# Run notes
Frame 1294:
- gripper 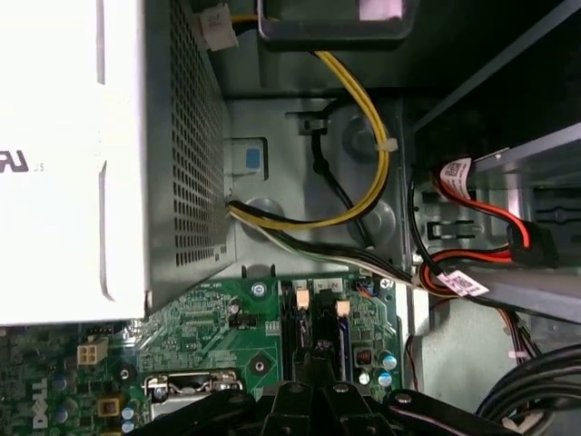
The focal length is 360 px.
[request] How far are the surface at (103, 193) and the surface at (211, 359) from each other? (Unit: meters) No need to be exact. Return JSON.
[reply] {"value_m": 0.16}
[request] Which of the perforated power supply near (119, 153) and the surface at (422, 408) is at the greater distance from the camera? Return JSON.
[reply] {"value": "surface at (422, 408)"}
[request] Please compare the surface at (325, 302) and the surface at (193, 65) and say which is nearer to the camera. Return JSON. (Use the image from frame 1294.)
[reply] {"value": "surface at (193, 65)"}
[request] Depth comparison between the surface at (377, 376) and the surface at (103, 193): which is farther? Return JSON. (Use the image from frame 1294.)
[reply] {"value": "surface at (377, 376)"}
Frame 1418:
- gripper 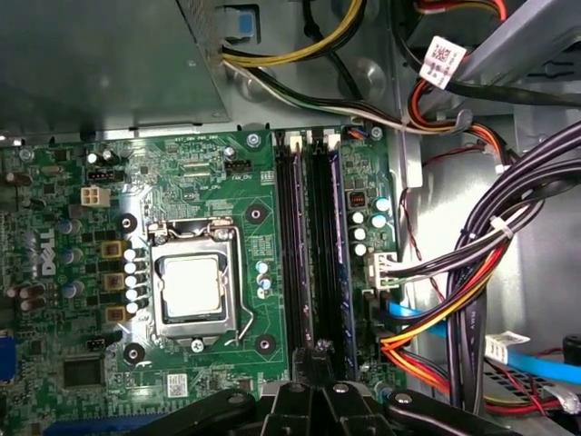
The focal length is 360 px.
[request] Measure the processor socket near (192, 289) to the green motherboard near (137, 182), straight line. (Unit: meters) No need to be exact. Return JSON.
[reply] {"value_m": 0.07}
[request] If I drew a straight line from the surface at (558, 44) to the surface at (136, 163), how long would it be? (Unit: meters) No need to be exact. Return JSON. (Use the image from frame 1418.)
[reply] {"value_m": 0.20}
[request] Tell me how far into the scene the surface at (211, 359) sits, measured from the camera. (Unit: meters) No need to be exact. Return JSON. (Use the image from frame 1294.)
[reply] {"value_m": 0.20}
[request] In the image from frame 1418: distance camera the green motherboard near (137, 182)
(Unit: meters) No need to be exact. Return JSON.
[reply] {"value_m": 0.21}
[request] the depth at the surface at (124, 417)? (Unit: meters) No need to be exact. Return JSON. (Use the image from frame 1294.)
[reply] {"value_m": 0.19}
